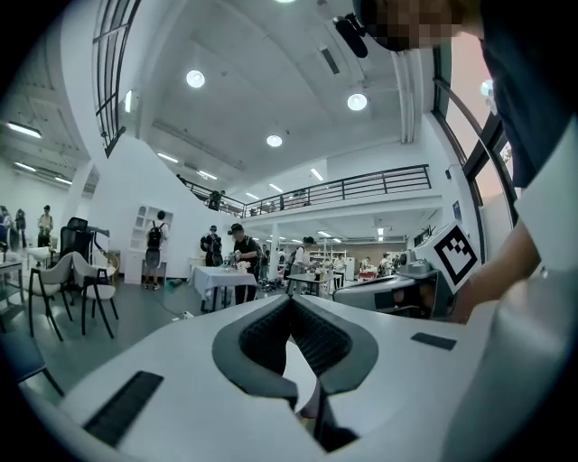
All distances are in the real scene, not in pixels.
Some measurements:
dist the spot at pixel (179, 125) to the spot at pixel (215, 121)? The spot at pixel (179, 125) and the spot at pixel (215, 121) sit about 182 centimeters from each other.
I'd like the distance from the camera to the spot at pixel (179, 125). The camera is separated from the spot at pixel (179, 125) by 416 centimeters.
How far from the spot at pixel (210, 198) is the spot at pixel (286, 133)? The real-world distance between the spot at pixel (286, 133) and the spot at pixel (210, 198) is approximately 451 centimeters.
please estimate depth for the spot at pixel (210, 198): The range from the camera to the spot at pixel (210, 198) is 597 centimeters.
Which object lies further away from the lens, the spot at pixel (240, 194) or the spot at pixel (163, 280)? Of the two, the spot at pixel (240, 194) and the spot at pixel (163, 280), the farther is the spot at pixel (240, 194).
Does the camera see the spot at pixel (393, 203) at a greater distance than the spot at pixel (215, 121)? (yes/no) No
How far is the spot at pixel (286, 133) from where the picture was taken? The spot at pixel (286, 133) has a depth from the camera of 499 centimeters.
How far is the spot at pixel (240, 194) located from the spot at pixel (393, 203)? The distance separating the spot at pixel (240, 194) and the spot at pixel (393, 203) is roughly 932 centimeters.
